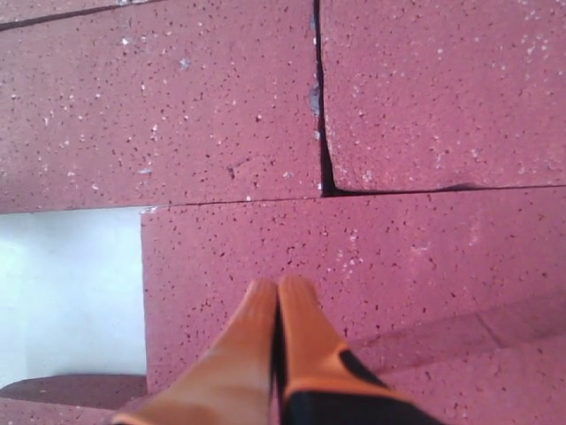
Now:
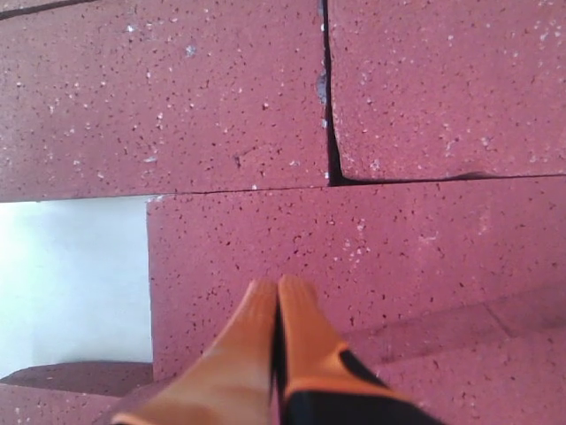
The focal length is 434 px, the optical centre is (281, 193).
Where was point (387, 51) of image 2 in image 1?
[378, 65]
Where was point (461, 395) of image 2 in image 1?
[453, 406]
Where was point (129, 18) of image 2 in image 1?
[124, 31]
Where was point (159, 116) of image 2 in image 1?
[154, 128]
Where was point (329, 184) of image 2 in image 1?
[322, 195]
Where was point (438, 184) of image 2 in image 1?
[429, 195]
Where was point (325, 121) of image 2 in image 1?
[317, 133]
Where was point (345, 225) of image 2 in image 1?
[338, 236]
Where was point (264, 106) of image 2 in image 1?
[258, 118]
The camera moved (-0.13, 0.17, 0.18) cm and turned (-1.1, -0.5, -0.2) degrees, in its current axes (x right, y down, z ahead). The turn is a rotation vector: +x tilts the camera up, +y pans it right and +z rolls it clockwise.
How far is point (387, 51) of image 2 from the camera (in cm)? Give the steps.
In image 1: (378, 65)
Lens distortion: small
Corrected for the turn = (378, 65) rotated by (1.1, 0.5, 0.2) degrees = (383, 56)
Disparity in y = 56 − 51 = 5 px, too small to triangulate
Depth ≈ 22.4 cm
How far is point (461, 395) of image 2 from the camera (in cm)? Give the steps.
In image 1: (453, 406)
Lens distortion: small
Corrected for the turn = (453, 406) rotated by (1.1, 0.5, 0.2) degrees = (455, 397)
Disparity in x = 455 − 461 = -6 px, too small to triangulate
Depth ≈ 16.7 cm
